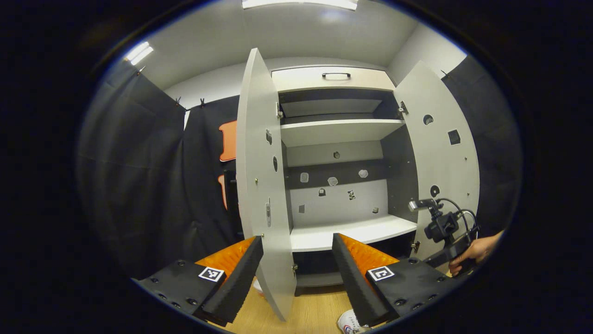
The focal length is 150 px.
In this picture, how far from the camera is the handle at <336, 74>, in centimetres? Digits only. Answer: 46.3
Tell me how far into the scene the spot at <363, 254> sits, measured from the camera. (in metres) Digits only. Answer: 0.091
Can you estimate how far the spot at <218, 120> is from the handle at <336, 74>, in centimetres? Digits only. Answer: 95.0
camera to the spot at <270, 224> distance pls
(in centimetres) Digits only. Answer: 23.6
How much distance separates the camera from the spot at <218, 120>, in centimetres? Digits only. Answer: 101.0
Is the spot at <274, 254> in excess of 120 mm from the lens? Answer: yes
